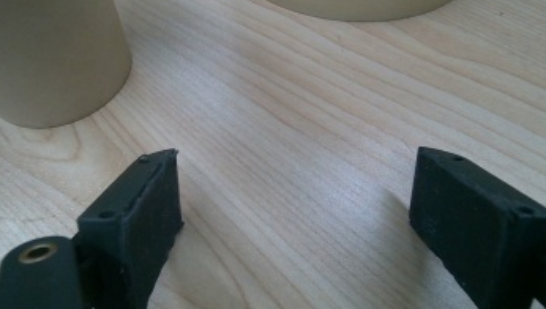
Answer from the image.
Give me the depth of the spot at (289,84).
[A] 13 centimetres
[B] 25 centimetres
[C] 49 centimetres
-> A
In this picture, how far from the camera is the spot at (485,68)?
[A] 4 centimetres
[B] 3 centimetres
[C] 8 centimetres
[D] 13 centimetres
-> D
Estimate the true distance between the spot at (283,245) and the spot at (122,73).
[A] 5 centimetres
[B] 9 centimetres
[C] 3 centimetres
[D] 15 centimetres
-> B
Distance of the spot at (406,246) from the lens?
[A] 10 centimetres
[B] 3 centimetres
[C] 7 centimetres
[D] 4 centimetres
-> A
